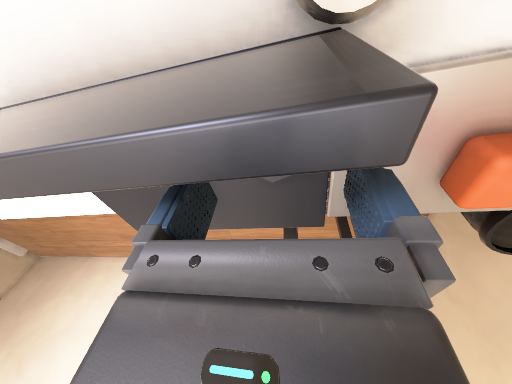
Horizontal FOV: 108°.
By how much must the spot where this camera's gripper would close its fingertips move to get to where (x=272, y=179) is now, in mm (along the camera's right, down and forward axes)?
(2, 0, 21)

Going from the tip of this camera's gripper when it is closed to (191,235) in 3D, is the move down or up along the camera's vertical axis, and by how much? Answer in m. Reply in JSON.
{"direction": "down", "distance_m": 0.036}

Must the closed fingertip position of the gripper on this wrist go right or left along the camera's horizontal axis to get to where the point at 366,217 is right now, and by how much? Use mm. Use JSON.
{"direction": "right", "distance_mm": 40}

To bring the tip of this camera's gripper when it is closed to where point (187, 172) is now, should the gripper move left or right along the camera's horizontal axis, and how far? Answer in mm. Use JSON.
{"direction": "left", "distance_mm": 33}

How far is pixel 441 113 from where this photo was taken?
0.114 meters

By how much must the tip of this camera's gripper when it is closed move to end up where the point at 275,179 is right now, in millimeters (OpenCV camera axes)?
(4, 0, 21)

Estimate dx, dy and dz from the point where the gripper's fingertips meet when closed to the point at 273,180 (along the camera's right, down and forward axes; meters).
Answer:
(0.002, 0.001, 0.022)

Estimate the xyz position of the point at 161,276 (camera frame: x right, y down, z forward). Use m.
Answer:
(-0.033, 0.030, 0.067)

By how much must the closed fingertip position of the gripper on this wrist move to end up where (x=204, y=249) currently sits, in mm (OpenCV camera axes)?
(-31, 32, -60)

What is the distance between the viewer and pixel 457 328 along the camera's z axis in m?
1.089

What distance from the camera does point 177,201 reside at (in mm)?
104

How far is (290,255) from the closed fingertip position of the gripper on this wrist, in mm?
75

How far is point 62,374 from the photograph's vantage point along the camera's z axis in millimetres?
1648

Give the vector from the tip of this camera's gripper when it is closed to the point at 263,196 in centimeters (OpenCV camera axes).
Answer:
(-0.4, 1.5, 6.1)

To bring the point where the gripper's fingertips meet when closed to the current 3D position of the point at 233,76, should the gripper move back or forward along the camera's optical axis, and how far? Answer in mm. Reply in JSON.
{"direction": "back", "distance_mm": 61}

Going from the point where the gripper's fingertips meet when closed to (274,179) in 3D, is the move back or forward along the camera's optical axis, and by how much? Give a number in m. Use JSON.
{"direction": "forward", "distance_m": 0.021}

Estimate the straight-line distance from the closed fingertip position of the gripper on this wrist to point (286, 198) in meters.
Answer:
0.065
